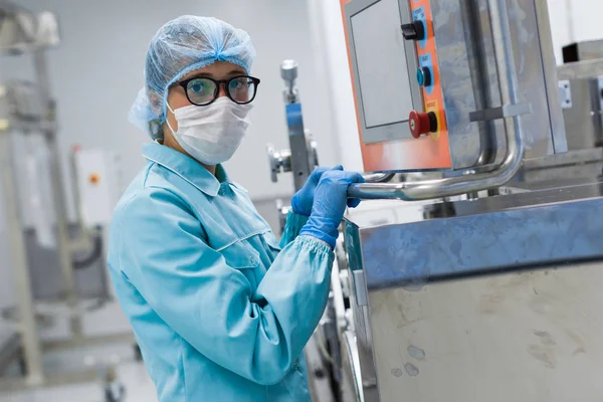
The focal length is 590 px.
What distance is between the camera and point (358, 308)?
3.04 ft

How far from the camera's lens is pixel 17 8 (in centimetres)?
354

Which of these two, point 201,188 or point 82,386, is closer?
point 201,188

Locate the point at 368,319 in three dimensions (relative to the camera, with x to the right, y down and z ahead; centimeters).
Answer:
(10, 17, 85)

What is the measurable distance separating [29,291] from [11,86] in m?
1.25

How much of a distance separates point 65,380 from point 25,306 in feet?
1.73

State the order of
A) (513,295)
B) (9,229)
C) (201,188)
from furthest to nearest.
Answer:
(9,229) > (201,188) > (513,295)

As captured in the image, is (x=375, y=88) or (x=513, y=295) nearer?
(x=513, y=295)

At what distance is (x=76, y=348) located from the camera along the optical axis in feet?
14.2

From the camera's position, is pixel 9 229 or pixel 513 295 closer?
pixel 513 295

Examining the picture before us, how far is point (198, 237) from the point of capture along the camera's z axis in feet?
3.13

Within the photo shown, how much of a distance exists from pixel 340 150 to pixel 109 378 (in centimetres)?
177

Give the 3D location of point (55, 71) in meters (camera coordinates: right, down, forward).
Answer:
(-1.78, -0.93, 4.27)

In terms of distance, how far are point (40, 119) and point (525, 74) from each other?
3.56 meters

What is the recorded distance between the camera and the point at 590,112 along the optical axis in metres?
1.57

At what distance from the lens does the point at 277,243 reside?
4.13ft

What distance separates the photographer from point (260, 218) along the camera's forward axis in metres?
1.25

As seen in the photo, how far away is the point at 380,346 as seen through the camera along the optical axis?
0.85m

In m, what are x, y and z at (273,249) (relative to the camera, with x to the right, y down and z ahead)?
(-0.06, 0.10, 1.22)

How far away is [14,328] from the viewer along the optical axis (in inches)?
165

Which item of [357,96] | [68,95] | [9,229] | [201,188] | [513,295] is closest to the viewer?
[513,295]

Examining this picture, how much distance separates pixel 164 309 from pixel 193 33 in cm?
50

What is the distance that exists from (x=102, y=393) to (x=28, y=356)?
1.92 feet
